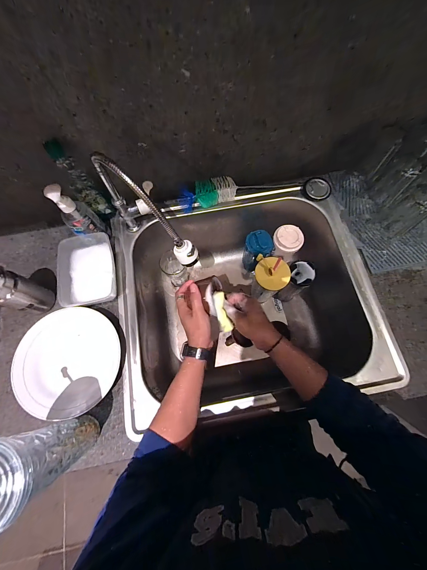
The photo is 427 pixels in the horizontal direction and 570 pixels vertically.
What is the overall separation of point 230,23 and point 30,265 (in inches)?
26.31

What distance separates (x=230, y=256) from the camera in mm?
859

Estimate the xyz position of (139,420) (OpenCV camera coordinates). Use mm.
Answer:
(-157, 285, 479)

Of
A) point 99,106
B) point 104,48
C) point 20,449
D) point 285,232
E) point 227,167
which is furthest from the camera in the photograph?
point 285,232

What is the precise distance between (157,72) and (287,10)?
218mm

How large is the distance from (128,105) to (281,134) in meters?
0.338

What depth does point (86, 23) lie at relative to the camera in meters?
0.319

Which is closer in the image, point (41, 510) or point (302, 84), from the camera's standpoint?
point (302, 84)

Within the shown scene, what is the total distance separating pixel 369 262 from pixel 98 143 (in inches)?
27.21

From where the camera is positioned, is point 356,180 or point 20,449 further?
point 356,180

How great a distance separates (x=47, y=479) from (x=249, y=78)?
718 mm

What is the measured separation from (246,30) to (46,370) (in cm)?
73.4

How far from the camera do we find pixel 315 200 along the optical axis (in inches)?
25.21

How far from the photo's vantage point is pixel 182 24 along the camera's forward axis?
0.338 m

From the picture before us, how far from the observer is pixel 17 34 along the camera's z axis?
1.037ft

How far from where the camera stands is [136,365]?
1.695ft

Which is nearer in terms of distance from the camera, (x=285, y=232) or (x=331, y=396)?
(x=331, y=396)

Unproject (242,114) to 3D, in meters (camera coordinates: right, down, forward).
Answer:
(0.061, -0.354, 0.472)

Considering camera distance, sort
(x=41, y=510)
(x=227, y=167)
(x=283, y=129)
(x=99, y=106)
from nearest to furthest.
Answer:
(x=99, y=106)
(x=283, y=129)
(x=227, y=167)
(x=41, y=510)

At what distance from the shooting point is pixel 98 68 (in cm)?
36.7

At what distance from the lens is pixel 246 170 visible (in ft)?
1.976

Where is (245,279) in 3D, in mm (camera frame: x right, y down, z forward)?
(122, -20, 856)

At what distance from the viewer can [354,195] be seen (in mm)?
628
